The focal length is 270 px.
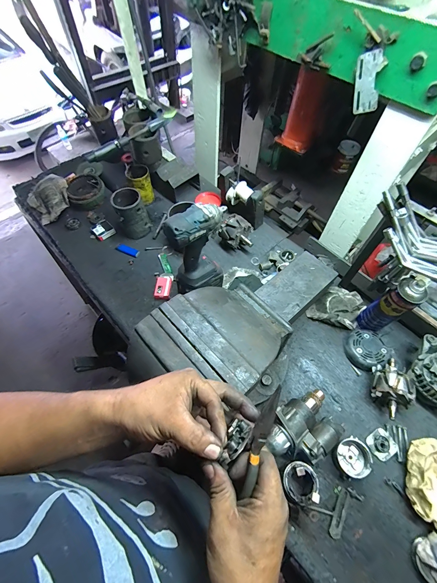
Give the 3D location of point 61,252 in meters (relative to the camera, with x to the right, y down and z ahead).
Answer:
(-0.521, -0.131, 0.905)

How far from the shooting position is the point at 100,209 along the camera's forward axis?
0.967 metres

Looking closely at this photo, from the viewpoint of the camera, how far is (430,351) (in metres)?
0.645

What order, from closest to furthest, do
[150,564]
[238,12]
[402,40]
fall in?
[150,564] → [402,40] → [238,12]

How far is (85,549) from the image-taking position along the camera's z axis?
0.749ft

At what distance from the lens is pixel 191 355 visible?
416 millimetres

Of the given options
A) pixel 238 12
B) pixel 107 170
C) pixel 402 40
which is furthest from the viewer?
pixel 107 170

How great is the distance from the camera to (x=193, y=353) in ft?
1.373

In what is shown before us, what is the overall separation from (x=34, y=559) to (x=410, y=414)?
2.414ft

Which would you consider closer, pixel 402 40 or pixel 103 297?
pixel 402 40

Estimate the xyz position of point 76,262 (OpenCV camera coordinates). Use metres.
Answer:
(-0.458, -0.093, 0.876)

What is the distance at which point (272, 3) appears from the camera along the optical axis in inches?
24.84

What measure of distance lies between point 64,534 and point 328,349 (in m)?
0.644

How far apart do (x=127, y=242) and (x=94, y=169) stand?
1.292ft

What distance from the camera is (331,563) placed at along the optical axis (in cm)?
50.3

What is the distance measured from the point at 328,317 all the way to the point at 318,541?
472mm

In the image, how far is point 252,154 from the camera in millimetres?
1360

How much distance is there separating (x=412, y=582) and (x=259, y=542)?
0.507 meters

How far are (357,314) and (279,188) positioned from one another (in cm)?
72.7

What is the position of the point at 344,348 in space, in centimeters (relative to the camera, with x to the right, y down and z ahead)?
(33.2, 15.1, 71.8)

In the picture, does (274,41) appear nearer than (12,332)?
Yes

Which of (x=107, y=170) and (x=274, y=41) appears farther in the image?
(x=107, y=170)

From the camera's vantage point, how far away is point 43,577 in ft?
0.639
